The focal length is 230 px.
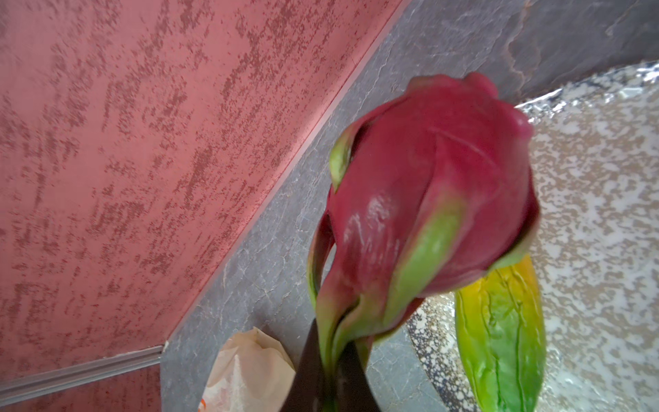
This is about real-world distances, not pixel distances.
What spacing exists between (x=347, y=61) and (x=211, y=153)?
0.24 meters

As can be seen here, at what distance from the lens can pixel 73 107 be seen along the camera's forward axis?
0.794ft

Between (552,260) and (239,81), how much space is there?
35.7cm

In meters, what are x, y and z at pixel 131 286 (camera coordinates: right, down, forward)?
(-0.396, 0.162, 0.472)

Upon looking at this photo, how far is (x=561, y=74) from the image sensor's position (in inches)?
7.30

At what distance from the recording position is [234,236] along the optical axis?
1.628 feet

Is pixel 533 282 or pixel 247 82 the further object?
pixel 247 82

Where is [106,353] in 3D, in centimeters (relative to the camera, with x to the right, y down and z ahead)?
(-57.9, 37.6, 61.2)

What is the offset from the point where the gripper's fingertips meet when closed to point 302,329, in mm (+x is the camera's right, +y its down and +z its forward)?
(-33, 119, 234)

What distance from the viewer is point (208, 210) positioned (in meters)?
0.42

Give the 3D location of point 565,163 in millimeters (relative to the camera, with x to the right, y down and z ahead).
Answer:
(179, -26, 171)

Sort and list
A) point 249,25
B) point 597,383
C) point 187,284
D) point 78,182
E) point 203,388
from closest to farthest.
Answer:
point 597,383, point 249,25, point 78,182, point 203,388, point 187,284

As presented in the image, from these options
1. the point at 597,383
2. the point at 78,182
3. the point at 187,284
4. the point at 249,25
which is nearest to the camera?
the point at 597,383

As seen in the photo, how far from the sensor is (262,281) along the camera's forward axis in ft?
1.34

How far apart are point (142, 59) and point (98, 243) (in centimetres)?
29.2

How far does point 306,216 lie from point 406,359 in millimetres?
210

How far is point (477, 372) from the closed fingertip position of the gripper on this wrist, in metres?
0.13

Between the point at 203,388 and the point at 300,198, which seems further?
the point at 203,388

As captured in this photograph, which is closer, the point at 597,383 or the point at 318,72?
the point at 597,383

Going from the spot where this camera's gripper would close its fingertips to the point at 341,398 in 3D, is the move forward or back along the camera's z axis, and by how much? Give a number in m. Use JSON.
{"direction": "back", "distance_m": 0.032}

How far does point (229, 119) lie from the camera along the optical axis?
32.6cm

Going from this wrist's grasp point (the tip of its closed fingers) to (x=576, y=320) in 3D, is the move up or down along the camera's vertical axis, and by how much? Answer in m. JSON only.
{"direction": "down", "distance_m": 0.024}

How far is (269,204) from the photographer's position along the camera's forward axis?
16.88 inches

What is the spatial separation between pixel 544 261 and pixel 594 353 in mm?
56

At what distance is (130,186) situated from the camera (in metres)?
0.33

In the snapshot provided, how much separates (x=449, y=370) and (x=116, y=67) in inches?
16.27

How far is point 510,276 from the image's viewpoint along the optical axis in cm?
14.6
